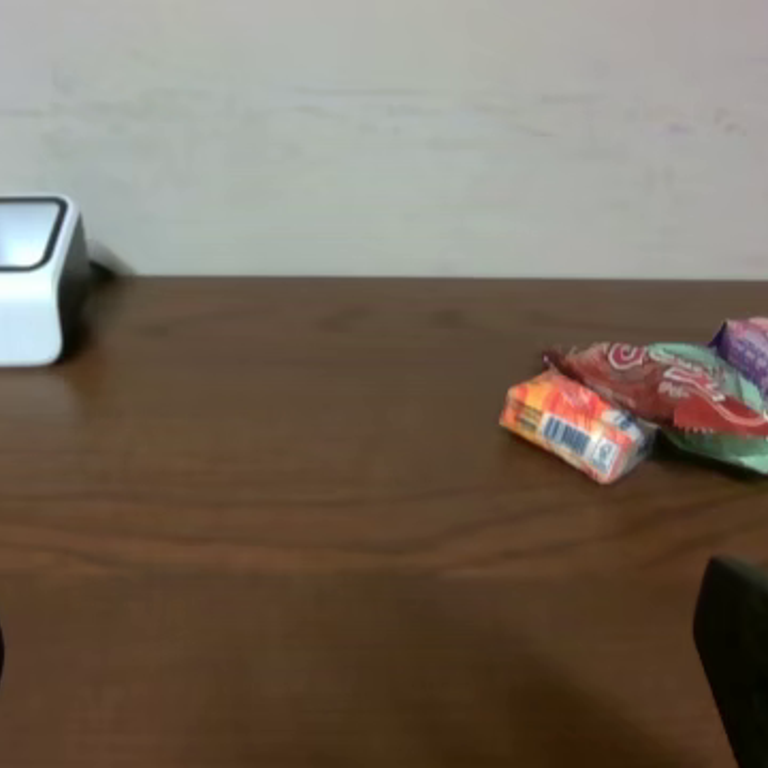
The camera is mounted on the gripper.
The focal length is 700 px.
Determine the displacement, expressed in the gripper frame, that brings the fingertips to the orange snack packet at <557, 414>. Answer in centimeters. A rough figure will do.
right by 13, down by 11, forward by 27
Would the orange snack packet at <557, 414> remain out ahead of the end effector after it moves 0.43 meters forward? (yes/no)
No.
